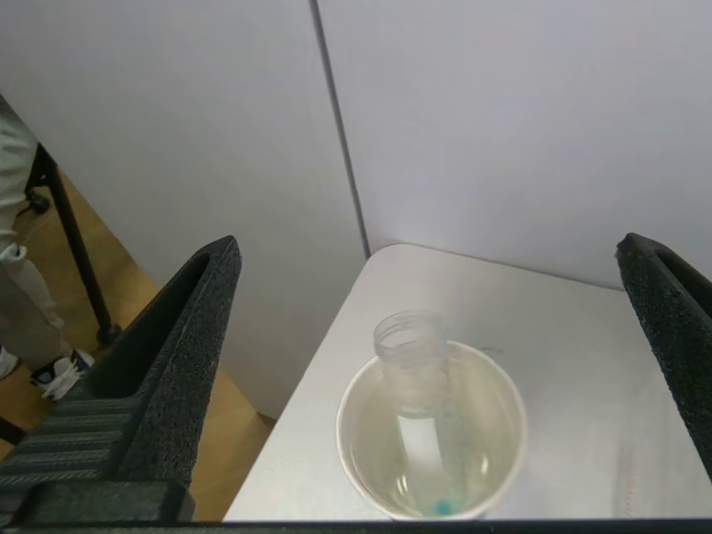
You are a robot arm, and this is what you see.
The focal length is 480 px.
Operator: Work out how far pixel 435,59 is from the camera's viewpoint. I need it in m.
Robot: 0.257 m
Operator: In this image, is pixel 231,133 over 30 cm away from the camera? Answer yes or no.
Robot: yes
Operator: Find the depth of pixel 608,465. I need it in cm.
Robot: 26.6 cm
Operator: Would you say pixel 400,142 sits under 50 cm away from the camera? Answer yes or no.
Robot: yes
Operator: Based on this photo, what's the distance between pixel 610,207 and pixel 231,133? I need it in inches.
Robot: 11.3 in
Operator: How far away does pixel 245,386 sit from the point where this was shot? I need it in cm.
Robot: 110.2 cm
